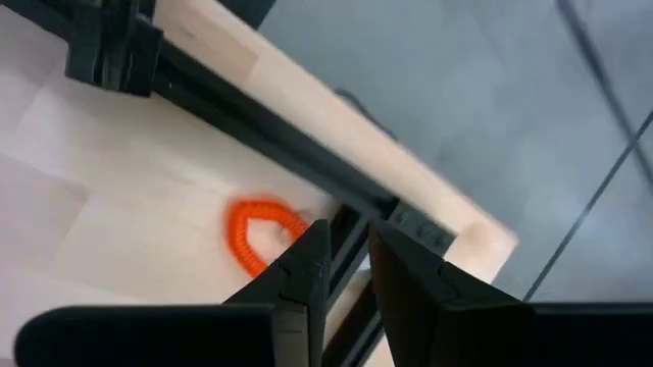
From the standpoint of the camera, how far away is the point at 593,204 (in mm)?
2088

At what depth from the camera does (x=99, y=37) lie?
11.1 cm

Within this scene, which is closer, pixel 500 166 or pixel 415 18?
pixel 415 18

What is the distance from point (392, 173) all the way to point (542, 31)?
5.402ft

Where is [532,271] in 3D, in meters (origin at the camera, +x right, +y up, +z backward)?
(1.274, -0.553, -2.016)

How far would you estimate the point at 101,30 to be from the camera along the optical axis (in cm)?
11.1

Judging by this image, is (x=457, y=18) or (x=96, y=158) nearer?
(x=96, y=158)

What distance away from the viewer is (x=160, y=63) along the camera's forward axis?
0.130m

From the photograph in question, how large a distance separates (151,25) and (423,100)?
1248 mm

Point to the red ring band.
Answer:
(263, 233)

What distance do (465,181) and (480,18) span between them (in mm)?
671

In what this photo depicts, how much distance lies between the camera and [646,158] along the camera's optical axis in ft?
7.222

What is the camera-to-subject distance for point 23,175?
0.136 m

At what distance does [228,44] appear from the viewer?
0.155 meters

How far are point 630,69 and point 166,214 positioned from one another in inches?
98.18

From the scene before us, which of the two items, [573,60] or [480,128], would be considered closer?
[480,128]

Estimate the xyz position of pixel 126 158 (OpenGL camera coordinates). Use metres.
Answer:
(-0.090, 0.010, -0.150)

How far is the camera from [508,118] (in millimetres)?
1502
